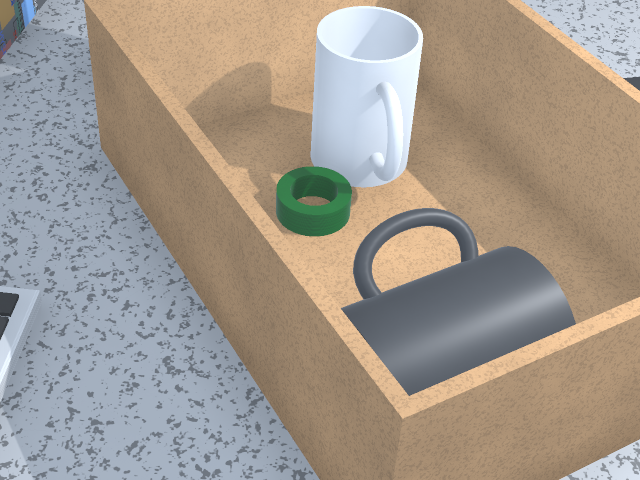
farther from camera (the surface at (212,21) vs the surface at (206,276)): The surface at (212,21)
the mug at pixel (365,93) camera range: 69 cm
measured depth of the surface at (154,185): 67 cm
